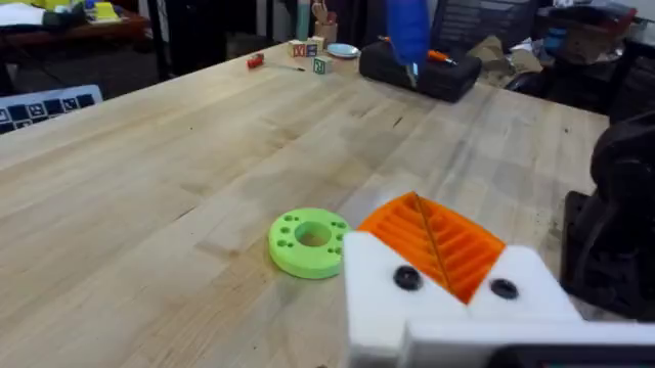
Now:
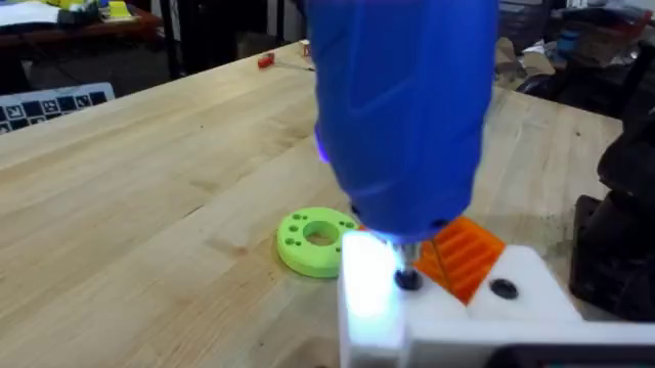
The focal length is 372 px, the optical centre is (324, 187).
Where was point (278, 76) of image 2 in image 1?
[268, 76]
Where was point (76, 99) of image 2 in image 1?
[63, 102]
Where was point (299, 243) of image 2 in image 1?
[291, 245]
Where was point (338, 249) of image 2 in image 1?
[330, 250]
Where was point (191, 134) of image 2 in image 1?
[181, 136]
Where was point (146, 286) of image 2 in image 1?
[137, 292]
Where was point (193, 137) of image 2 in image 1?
[183, 139]
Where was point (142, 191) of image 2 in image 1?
[131, 195]
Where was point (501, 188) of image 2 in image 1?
[492, 186]
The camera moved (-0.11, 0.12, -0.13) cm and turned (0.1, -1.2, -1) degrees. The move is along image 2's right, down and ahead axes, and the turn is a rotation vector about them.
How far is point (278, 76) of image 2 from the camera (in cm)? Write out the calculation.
Same point in image 1: (268, 76)
Lens distortion: small
With the camera's turn undone = (268, 76) rotated by (-0.1, 1.2, 1) degrees = (278, 76)
Disparity in x = 278 - 278 = 0 px, too small to triangulate
Depth ≈ 77.8 cm
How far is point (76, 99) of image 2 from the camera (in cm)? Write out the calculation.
Same point in image 1: (63, 102)
Lens distortion: small
With the camera's turn undone = (63, 102) rotated by (-0.1, 1.2, 1) degrees = (76, 99)
Disparity in x = 76 - 76 = 0 px, too small to triangulate
Depth ≈ 132.8 cm
